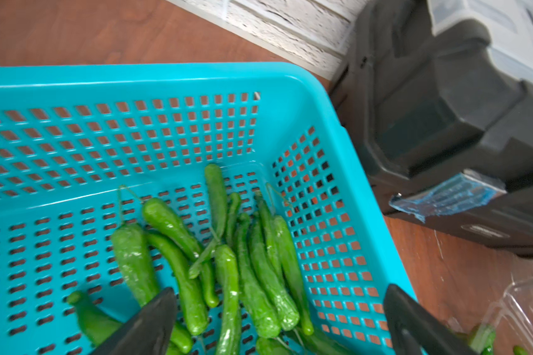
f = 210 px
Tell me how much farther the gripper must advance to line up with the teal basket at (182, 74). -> 9.2 centimetres
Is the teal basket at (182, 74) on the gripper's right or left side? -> left
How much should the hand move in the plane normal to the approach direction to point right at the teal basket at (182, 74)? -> left: 6.8 centimetres; up: 7.9 centimetres
